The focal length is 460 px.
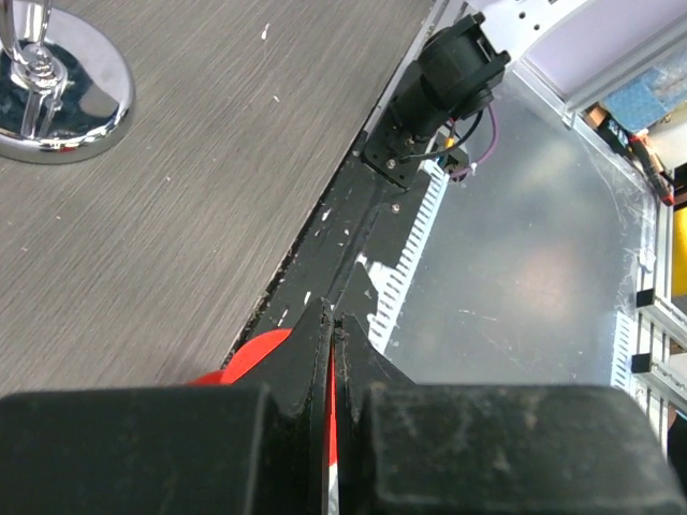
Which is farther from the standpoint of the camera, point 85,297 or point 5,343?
point 85,297

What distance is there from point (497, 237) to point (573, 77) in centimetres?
37.9

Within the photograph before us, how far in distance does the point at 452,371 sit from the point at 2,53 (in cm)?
50.2

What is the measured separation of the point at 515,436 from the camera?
1.27 inches

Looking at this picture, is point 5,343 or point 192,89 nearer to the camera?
point 5,343

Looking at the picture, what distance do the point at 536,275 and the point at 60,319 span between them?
54.5 cm

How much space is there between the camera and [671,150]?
875mm

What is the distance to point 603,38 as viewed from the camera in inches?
28.36

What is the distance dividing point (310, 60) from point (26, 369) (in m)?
0.428

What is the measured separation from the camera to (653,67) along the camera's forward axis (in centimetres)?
72.8

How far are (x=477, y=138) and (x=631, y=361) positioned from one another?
38.9 centimetres

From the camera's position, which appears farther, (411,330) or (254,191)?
(411,330)

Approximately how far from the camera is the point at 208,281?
1.338ft

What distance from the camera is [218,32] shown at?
19.58 inches

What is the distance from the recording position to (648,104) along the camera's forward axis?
78.6 centimetres

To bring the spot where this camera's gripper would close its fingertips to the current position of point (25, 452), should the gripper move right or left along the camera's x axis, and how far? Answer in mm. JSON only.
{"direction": "left", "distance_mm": 18}

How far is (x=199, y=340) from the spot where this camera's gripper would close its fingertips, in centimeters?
27.1

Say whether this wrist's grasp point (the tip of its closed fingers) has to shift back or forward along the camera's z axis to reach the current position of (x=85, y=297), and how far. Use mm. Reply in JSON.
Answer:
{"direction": "forward", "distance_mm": 208}

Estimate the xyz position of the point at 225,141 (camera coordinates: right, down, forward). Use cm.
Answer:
(-11.7, -11.6, 46.0)

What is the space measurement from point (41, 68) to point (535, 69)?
0.715m

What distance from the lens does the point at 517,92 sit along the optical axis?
74.0 cm

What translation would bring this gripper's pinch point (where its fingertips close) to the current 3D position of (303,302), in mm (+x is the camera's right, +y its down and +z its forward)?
(-35, 24, 296)

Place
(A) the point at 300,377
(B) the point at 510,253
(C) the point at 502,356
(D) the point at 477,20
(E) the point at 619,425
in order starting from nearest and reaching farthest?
(E) the point at 619,425
(A) the point at 300,377
(D) the point at 477,20
(C) the point at 502,356
(B) the point at 510,253

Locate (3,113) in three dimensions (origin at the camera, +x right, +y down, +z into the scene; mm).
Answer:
(-261, -111, 352)

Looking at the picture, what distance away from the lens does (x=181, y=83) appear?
45.7cm

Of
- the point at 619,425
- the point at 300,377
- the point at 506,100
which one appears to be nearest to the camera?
the point at 619,425

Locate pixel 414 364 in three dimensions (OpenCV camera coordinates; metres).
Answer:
(0.074, 0.111, 0.483)
